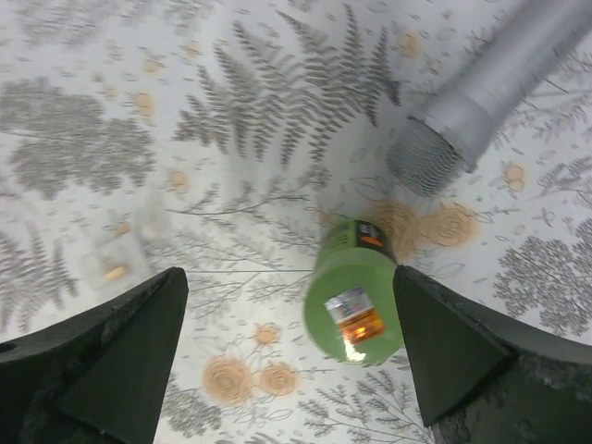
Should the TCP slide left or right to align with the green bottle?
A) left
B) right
B

